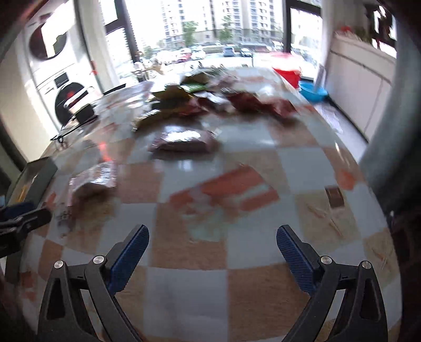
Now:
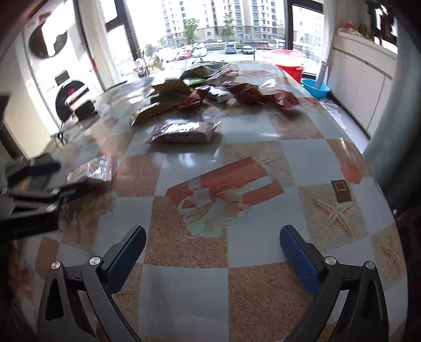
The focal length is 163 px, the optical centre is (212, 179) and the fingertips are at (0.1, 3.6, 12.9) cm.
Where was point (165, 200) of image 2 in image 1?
[167, 206]
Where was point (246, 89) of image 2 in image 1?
[245, 98]
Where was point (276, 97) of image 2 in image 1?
[273, 106]
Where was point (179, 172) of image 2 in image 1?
[180, 180]
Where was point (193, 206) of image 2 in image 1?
[194, 212]
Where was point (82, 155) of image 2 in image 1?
[83, 160]
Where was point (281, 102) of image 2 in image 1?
[279, 111]
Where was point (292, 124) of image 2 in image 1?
[288, 132]
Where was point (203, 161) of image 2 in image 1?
[203, 169]
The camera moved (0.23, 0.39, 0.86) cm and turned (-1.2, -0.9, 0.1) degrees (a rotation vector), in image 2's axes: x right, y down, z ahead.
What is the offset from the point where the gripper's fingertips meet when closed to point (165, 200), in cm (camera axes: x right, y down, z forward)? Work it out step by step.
Same point in image 1: (167, 206)
Lens distortion: small
With the camera's turn undone = (167, 206) rotated by (1.2, 0.9, -0.1) degrees = (170, 202)
Parallax in x = 170 − 165 = 5 px, too small to triangulate
Depth ≈ 14.2 cm
Right of the camera ≈ -4.3 cm
Down from the camera ≈ 1.9 cm
From the fingertips = (right, down, depth) − fingertips = (-4.3, 1.9, 14.2) − (0.1, 3.6, 12.9) = (-4.4, -1.7, 1.3) cm
Between the fingers? no
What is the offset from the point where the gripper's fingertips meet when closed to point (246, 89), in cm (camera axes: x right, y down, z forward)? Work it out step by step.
Same point in image 1: (245, 98)
Lens distortion: too large to triangulate
Depth ≈ 21.2 cm
Right of the camera ≈ 5.0 cm
Down from the camera ≈ -13.4 cm
From the fingertips = (right, down, depth) − fingertips = (5.0, -13.4, 21.2) − (0.1, 3.6, 12.9) = (4.9, -17.0, 8.3) cm
Between the fingers? no
